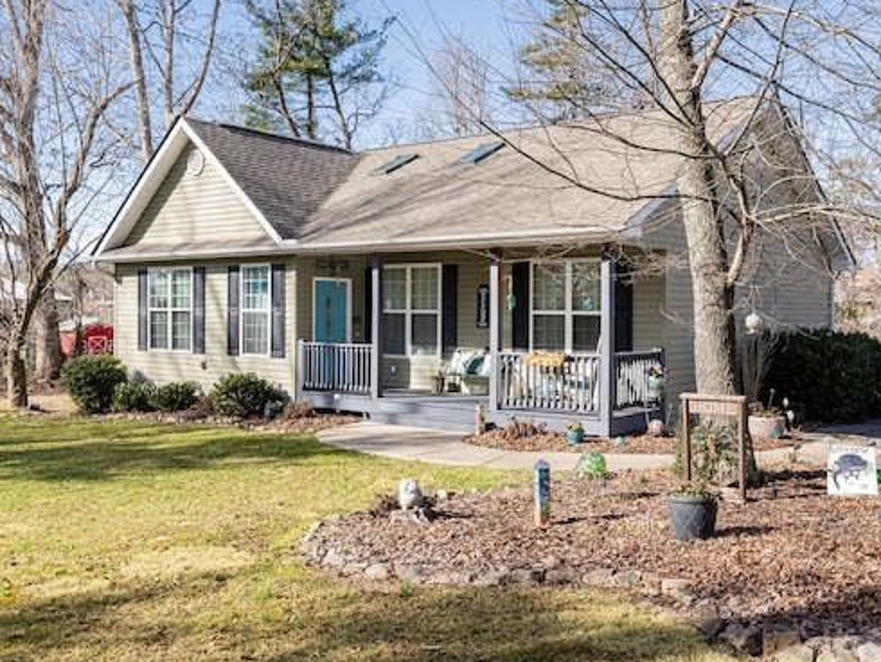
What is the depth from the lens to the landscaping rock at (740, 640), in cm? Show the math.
Opposite edges: (718, 638), (761, 638)
True size across the line of sight ≈ 22.8 cm
Size in the image = 761 - 718 = 43 px
Focal length ≈ 860 px
Distance = focal length * true size / size in the image = 860 * 22.8 / 43 = 456.0 cm
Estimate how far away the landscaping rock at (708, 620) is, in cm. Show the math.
Opposite edges: (709, 600), (709, 640)
True size across the line of sight ≈ 22.4 cm
Size in the image = 640 - 600 = 40 px
Distance = focal length * true size / size in the image = 860 * 22.4 / 40 = 481.6 cm
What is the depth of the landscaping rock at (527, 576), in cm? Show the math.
Opposite edges: (509, 576), (544, 576)
True size across the line of sight ≈ 22.7 cm
Size in the image = 544 - 509 = 35 px
Distance = focal length * true size / size in the image = 860 * 22.7 / 35 = 557.8 cm
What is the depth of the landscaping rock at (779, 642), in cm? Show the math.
Opposite edges: (761, 640), (801, 640)
True size across the line of sight ≈ 20.3 cm
Size in the image = 801 - 761 = 40 px
Distance = focal length * true size / size in the image = 860 * 20.3 / 40 = 436.4 cm
